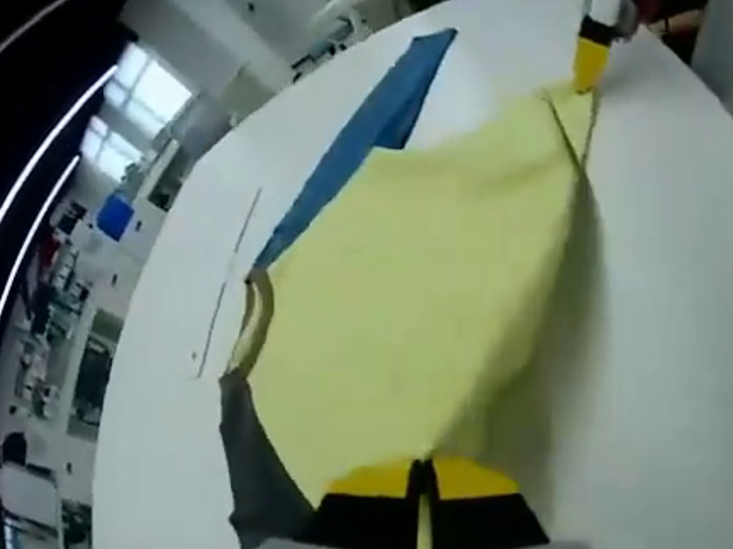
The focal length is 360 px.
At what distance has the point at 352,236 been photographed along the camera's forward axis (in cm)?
32.0

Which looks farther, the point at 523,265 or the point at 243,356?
the point at 243,356

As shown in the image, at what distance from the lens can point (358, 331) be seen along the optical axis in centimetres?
25.9

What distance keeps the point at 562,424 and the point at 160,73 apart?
5.71m

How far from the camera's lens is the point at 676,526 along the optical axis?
8.5 cm

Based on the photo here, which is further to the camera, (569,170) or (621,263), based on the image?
(569,170)

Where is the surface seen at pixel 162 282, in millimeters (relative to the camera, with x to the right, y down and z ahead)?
(-451, 6, 693)

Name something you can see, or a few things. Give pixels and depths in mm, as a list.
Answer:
- yellow garment (419, 292): 241 mm
- white tabletop (710, 368): 110 mm
- blue template (369, 133): 409 mm

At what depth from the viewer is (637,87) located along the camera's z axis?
0.696 ft

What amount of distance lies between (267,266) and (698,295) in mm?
384

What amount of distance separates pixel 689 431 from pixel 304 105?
73.3cm

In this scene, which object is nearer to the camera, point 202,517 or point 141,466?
point 202,517

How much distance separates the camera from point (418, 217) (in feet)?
0.91

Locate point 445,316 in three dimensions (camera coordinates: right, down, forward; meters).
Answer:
(0.049, 0.026, 0.217)

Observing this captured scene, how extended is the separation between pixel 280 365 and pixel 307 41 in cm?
538.3

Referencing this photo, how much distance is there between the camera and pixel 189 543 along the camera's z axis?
0.28m

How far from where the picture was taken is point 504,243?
0.21m

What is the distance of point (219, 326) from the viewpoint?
0.41 meters
